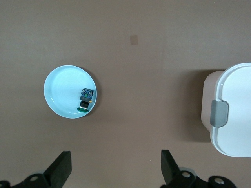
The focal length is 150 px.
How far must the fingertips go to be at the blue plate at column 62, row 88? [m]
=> Approx. 0.432 meters.
